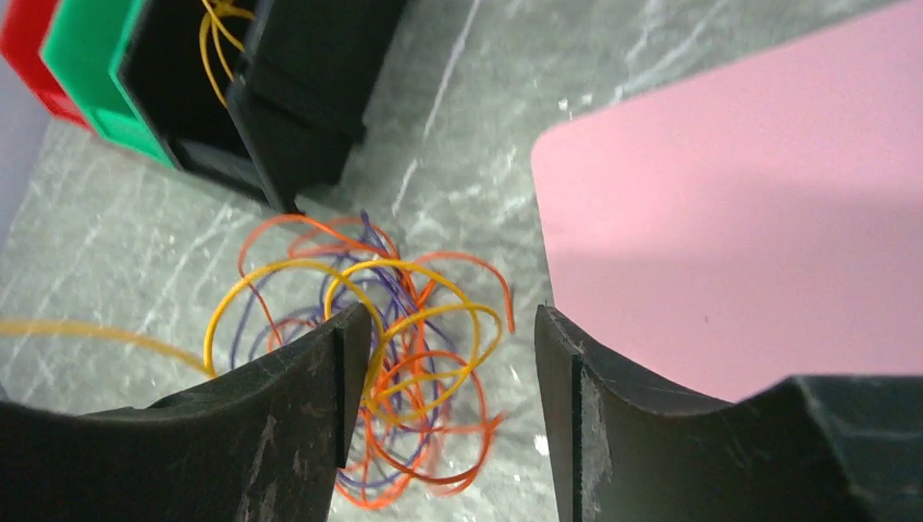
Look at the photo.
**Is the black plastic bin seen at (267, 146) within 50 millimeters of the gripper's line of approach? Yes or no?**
no

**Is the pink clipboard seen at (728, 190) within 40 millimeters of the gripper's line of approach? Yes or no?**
no

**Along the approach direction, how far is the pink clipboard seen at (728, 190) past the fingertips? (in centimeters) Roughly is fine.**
5 centimeters

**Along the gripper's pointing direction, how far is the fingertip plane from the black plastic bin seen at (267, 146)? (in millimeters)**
98 millimeters

